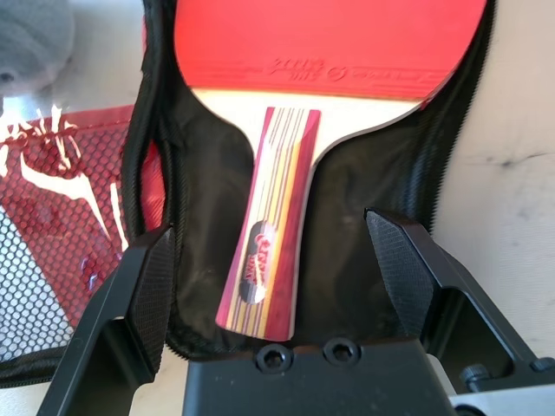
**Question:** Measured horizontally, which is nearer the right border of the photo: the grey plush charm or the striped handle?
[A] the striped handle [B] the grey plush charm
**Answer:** A

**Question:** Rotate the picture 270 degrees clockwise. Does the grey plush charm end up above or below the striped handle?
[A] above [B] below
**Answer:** B

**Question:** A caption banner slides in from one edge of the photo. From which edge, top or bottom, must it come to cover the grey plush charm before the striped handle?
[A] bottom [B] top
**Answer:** B

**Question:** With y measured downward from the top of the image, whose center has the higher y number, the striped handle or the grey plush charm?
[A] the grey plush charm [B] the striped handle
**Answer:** B

